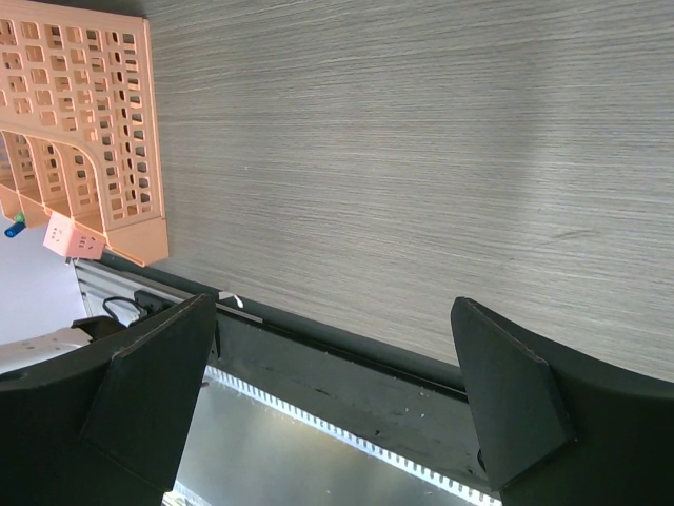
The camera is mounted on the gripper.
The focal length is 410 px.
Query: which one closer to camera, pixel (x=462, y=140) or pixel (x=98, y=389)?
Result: Closer: pixel (x=98, y=389)
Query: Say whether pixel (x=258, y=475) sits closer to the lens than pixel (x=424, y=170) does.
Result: No
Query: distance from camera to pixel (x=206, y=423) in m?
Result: It's roughly 0.716 m from the lens.
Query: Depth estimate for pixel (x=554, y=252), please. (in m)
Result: I'd estimate 0.325 m.
